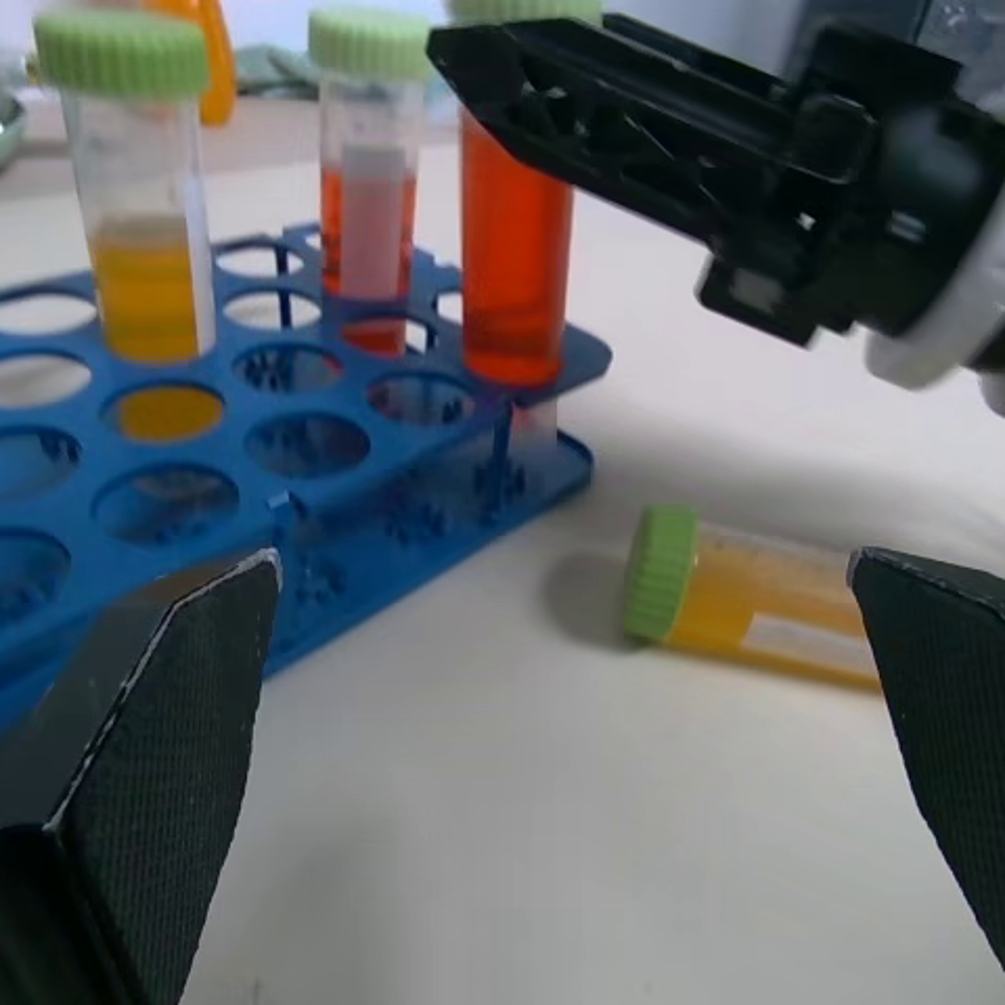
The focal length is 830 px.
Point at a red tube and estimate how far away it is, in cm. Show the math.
Pixel: (516, 231)
Edges: (461, 249), (568, 249)
Size in the image = 568 − 461 = 107 px
Real size ≈ 2.7 cm
Distance = focal length × real size ÷ size in the image = 830 × 2.7 ÷ 107 = 20.9 cm
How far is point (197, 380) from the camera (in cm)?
20.7
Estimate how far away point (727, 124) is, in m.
0.156
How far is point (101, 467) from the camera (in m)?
0.175
